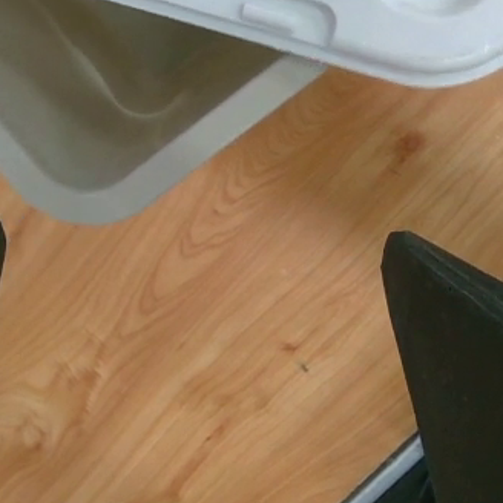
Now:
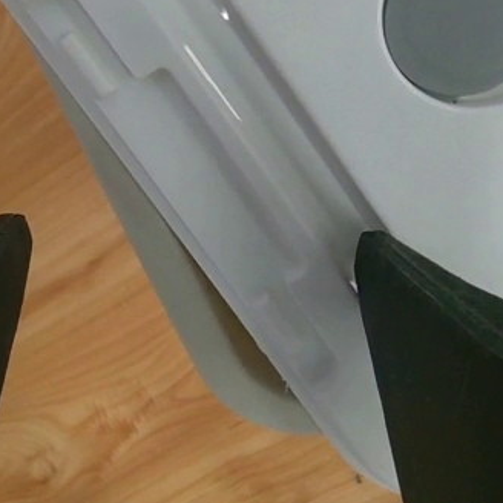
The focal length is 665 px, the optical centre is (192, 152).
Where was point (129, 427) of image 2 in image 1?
[92, 374]
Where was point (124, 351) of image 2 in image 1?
[67, 305]
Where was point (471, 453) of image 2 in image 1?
on the gripper
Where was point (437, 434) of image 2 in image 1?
on the gripper
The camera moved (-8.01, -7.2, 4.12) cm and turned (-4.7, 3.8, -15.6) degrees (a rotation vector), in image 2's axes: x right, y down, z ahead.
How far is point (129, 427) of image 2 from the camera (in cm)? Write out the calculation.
Same point in image 1: (92, 374)
Lens distortion: small
With the camera's turn undone = (92, 374) rotated by (4.7, -3.8, 15.6) degrees = (1, 278)
Shift in y = 278 - 427 = -149 px
Pixels from centre = 278 - 152 = 126 px
Depth = (focal length × move down - pixels from centre × move ahead) / shift = (665 × (-7.2) - 126 × 4.12) / (-149) = (-4788 - 519.12) / (-149) = -5307.12 / (-149) = 35.6 cm
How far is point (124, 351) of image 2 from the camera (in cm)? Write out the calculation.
Same point in image 1: (67, 305)
Lens distortion: small
With the camera's turn undone = (67, 305) rotated by (4.7, -3.8, 15.6) degrees = (-6, 206)
Shift in y = 206 - 351 = -145 px
Pixels from centre = 206 - 152 = 54 px
Depth = (focal length × move down - pixels from centre × move ahead) / shift = (665 × (-7.2) - 54 × 4.12) / (-145) = (-4788 - 222.48) / (-145) = -5010.48 / (-145) = 34.6 cm
